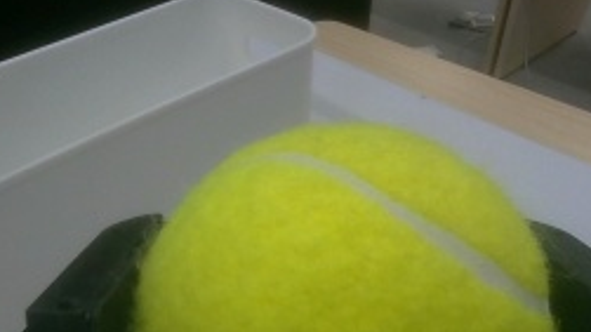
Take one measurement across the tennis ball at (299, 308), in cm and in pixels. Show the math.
Physical size ~ 5.8 cm
Endpoints: (137, 308), (545, 308)
Apparent size = 545 - 137 = 408 px
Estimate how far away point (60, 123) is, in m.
0.276
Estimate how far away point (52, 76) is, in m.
0.265
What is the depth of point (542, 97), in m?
0.424
